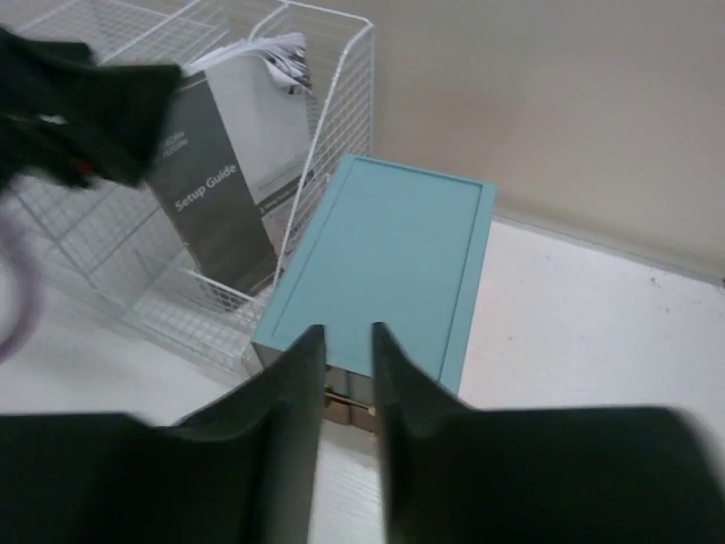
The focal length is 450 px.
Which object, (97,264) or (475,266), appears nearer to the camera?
(475,266)

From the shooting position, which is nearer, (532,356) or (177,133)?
(177,133)

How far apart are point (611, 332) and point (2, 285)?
0.74 m

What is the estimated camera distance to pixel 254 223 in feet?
1.61

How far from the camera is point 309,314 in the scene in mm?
362

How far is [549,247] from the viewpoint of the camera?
592mm

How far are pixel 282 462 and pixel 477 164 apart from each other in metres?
0.57

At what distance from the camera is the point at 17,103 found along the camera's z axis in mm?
212

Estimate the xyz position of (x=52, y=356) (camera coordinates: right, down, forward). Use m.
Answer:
(-0.348, 0.090, 0.493)

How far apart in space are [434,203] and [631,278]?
0.31m

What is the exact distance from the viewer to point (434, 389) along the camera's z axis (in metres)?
0.09

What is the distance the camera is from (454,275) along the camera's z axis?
1.262ft

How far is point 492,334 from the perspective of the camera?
1.696 feet

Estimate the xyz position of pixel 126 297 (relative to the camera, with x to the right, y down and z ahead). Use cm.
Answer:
(-28.9, 2.7, 53.9)

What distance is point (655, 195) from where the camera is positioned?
52.7cm

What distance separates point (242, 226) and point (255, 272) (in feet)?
0.22

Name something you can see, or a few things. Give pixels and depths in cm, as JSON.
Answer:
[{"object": "box", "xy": [391, 256], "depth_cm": 39.6}]

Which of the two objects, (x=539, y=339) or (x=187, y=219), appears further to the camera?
(x=539, y=339)
